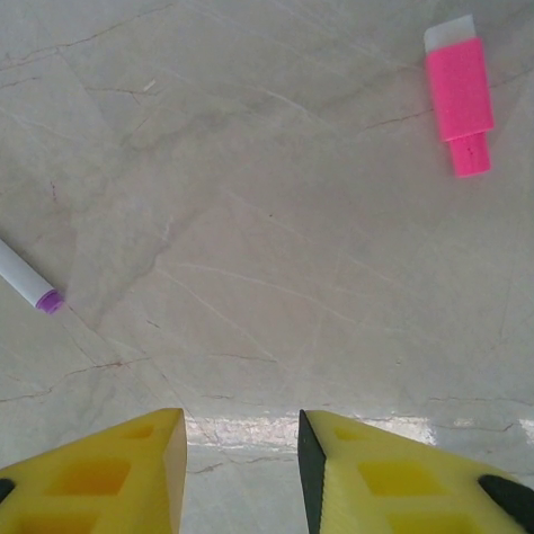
<question>Guess the length of the loose pink cap.
Options: 8.7 centimetres | 1.9 centimetres | 4.1 centimetres</question>
<answer>4.1 centimetres</answer>
<question>Looking at this photo, what's the depth of the loose pink cap?
Options: 20.9 centimetres | 37.3 centimetres | 11.7 centimetres | 6.6 centimetres</question>
<answer>11.7 centimetres</answer>
